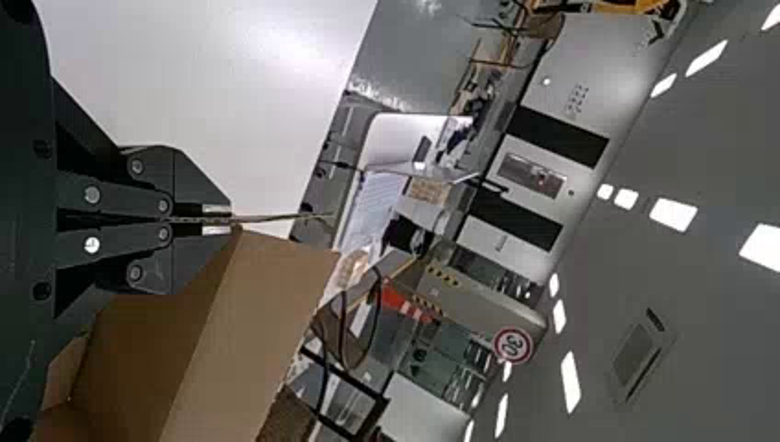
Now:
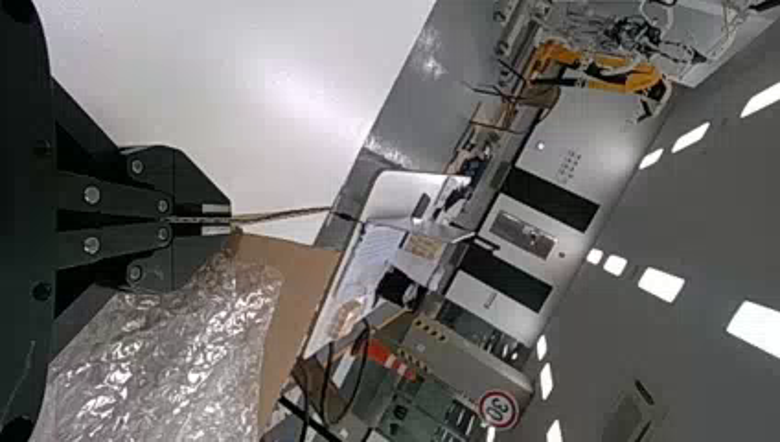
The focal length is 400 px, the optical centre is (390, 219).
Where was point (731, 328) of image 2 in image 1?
[744, 252]
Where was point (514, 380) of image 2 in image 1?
[527, 317]
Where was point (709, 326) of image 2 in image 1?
[721, 253]
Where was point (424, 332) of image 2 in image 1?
[437, 278]
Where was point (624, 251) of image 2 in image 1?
[635, 184]
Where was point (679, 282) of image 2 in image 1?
[692, 211]
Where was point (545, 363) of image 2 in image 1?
[557, 300]
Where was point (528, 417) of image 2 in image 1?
[543, 350]
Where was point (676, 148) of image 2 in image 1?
[690, 71]
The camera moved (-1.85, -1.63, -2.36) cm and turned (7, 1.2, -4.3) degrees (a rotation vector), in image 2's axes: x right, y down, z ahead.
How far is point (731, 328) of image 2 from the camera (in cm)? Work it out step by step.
In image 1: (744, 252)
Lens distortion: small
Corrected for the turn = (744, 252) rotated by (-7, -1.2, 4.3) degrees = (731, 327)
Disparity in y = 327 - 328 = -1 px, too small to triangulate
Estimated depth ~ 284.3 cm
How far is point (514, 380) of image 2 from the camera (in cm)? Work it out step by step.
In image 1: (527, 317)
Lens distortion: small
Corrected for the turn = (527, 317) rotated by (-7, -1.2, 4.3) degrees = (513, 380)
Disparity in x = 513 - 514 = -1 px, too small to triangulate
Estimated depth ~ 727.7 cm
